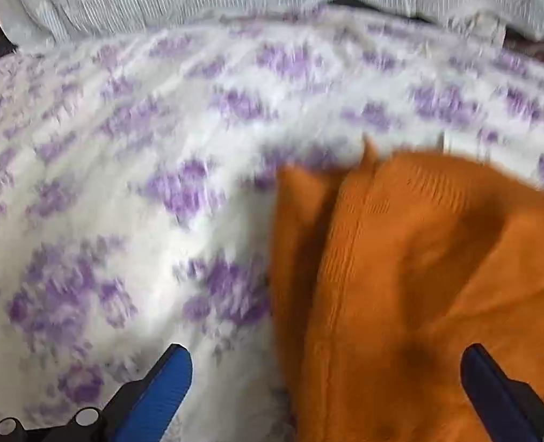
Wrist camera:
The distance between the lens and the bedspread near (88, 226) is 0.170 meters.
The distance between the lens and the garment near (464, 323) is 0.115 meters.
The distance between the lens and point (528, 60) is 0.270 meters.
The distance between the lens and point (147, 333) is 0.136 meters.
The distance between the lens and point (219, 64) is 0.301 meters.
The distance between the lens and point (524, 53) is 0.357 meters.
